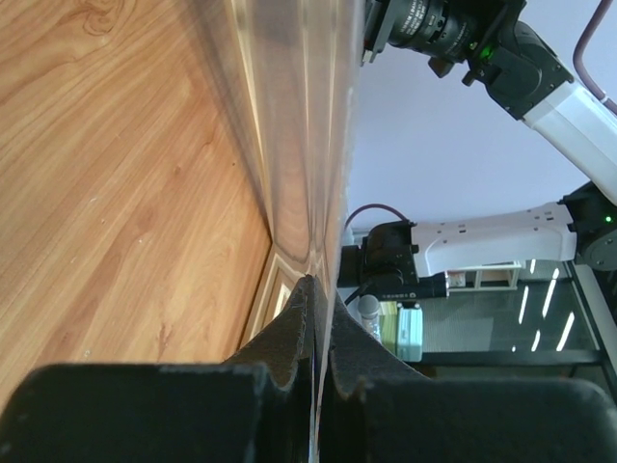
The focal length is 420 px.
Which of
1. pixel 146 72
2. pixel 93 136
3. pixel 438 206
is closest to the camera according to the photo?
pixel 93 136

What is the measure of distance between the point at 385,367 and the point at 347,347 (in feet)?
0.04

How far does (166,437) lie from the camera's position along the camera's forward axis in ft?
0.10

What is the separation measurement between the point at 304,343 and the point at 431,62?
377mm

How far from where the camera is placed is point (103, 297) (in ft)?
0.70

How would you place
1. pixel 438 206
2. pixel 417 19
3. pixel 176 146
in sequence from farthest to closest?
pixel 438 206 → pixel 417 19 → pixel 176 146

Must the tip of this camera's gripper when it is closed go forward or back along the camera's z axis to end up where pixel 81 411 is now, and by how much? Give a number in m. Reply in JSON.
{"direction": "back", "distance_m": 0.118}

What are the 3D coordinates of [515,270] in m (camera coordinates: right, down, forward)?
(2.293, 0.432, 4.528)

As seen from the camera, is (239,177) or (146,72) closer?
(146,72)

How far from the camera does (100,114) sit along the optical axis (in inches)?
8.64

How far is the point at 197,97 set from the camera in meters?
0.32

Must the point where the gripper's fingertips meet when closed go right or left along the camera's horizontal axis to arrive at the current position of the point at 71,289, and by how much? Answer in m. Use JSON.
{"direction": "left", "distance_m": 0.112}

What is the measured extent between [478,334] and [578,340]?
97.4cm

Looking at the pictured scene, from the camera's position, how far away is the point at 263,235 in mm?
432

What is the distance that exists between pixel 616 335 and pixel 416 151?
4.11 m

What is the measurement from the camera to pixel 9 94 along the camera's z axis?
0.560 feet

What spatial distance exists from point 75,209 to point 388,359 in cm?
17.7

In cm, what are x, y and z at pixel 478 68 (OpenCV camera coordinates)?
(15.3, -14.7, 36.9)

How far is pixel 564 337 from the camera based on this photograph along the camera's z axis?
4219 millimetres

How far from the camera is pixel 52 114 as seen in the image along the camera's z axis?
0.19 m

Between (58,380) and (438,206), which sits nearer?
(58,380)

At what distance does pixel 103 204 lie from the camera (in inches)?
8.56

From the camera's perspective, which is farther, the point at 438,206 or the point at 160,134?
the point at 438,206

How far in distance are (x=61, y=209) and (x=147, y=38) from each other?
0.13 meters

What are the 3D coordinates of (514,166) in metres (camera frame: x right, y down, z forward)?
(0.413, -0.130, 0.821)

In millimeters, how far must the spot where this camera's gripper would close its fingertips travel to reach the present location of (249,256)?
249

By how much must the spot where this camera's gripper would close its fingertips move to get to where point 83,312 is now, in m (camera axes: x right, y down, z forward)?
(-0.110, 0.019, 0.050)
